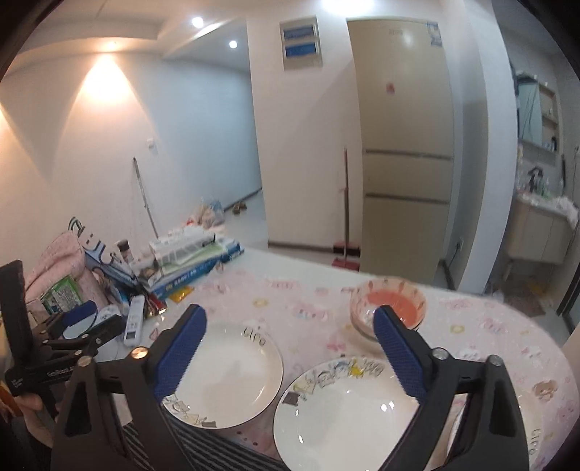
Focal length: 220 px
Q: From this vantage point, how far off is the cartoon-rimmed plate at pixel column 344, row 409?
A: Depth: 0.23 metres.
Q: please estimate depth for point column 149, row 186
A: Somewhere near 2.01 metres.
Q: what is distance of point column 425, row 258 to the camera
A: Close to 1.17 metres.
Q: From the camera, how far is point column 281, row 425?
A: It's 0.21 metres away.
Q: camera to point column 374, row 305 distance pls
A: Maybe 0.35 metres.
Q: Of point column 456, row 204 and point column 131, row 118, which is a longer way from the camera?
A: Point column 131, row 118 is further away.
